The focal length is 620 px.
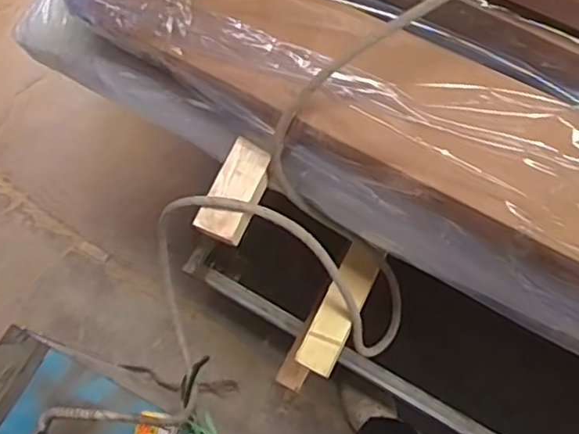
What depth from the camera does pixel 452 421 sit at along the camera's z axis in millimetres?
1335

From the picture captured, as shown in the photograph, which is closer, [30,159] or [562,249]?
[562,249]

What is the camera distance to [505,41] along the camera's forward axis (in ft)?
2.304

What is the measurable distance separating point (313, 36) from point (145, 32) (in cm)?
23.3

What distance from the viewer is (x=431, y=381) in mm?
1554

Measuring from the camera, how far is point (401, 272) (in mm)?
1570

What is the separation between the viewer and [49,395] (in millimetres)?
1006

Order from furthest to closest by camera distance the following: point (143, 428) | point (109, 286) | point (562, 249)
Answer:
1. point (109, 286)
2. point (143, 428)
3. point (562, 249)

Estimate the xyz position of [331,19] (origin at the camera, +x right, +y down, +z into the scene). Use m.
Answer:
(0.053, -0.249, 0.763)

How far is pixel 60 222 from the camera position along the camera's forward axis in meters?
1.861

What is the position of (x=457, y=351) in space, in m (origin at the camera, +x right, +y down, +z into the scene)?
(0.412, 0.328, 1.530)

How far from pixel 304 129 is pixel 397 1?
201mm

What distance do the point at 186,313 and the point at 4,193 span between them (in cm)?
69.6

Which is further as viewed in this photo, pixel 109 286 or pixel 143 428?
pixel 109 286

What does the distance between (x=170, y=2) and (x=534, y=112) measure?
48.6 centimetres

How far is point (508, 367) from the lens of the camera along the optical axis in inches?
57.61

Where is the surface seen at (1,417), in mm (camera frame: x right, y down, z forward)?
(-424, 295, 987)

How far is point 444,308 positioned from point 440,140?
94.9 centimetres

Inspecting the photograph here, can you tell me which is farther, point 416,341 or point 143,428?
point 416,341

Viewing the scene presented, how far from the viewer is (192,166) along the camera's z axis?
1798 mm

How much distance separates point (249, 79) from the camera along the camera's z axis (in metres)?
0.740

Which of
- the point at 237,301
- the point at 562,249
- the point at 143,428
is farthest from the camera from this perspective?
the point at 237,301

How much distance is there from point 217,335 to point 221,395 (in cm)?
14.6
